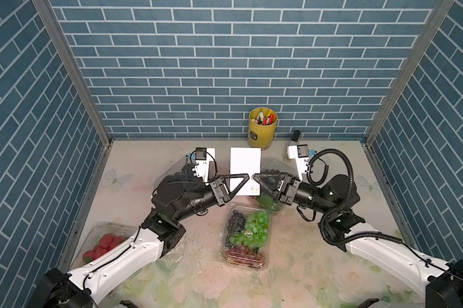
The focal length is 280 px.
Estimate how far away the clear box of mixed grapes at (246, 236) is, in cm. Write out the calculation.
Actual size ≈ 20.3 cm
Edges: (245, 267), (248, 206)
Apparent size = √((248 − 245)² + (267 − 206)²) = 61 px
Depth = focal length × actual size ÷ apparent size = 280 × 20.3 ÷ 61 = 93.2 cm
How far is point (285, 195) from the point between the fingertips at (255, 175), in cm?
9.4
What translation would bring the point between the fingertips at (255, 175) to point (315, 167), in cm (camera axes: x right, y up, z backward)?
14.7, 1.9, 0.7
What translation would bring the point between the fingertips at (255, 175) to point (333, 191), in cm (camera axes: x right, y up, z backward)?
15.5, -3.0, 10.5
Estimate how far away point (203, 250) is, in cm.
91.0
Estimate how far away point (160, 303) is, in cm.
81.1
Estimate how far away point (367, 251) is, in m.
0.56
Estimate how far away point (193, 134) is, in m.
1.27
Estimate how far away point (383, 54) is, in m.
0.97
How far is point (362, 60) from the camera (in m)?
0.99
